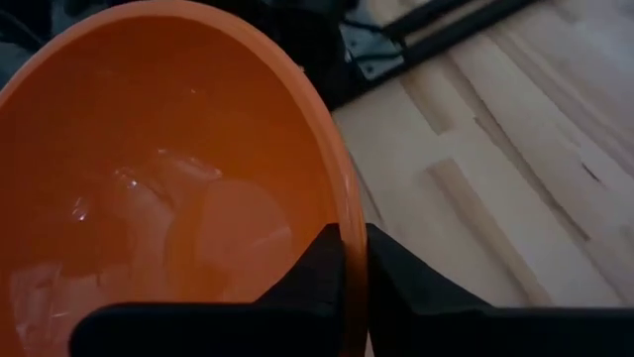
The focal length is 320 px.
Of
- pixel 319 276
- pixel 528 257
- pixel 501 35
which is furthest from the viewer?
pixel 501 35

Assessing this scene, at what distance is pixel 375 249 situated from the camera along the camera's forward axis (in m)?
0.084

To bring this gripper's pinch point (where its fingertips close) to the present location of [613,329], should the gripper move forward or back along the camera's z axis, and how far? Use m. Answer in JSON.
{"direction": "back", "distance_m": 0.074}

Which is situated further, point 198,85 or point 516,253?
point 516,253

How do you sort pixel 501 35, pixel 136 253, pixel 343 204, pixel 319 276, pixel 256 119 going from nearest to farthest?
pixel 319 276 → pixel 343 204 → pixel 256 119 → pixel 136 253 → pixel 501 35

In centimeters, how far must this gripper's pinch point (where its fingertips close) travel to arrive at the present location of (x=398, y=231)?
23.6

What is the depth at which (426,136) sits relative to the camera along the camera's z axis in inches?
14.48

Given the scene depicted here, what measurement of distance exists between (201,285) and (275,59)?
0.119 metres

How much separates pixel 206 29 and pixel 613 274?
1.095 feet

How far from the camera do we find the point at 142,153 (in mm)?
180

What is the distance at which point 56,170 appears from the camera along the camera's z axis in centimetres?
17.3

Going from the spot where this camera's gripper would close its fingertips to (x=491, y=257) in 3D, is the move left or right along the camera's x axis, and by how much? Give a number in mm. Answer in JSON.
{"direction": "right", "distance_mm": 146}

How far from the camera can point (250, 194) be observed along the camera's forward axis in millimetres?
163

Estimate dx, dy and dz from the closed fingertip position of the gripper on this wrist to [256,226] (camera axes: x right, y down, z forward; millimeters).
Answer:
(-42, 4, 51)

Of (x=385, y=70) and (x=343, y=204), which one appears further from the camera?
(x=385, y=70)

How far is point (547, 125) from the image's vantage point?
1.057ft

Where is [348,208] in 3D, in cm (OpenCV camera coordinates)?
(0.9, 0.8, 9.6)

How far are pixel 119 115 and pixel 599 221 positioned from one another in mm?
366

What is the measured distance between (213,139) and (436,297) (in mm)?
138

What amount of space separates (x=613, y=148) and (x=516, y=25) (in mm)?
188

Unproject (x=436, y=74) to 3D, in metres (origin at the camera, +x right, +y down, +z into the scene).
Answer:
(0.146, -0.132, 0.400)

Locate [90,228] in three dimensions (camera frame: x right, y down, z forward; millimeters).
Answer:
(-128, 27, 179)

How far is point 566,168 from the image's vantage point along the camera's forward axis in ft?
0.979

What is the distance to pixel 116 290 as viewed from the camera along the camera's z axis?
0.564 ft

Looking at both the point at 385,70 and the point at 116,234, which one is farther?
the point at 385,70

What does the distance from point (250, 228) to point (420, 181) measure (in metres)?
0.235

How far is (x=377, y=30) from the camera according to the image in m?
0.423
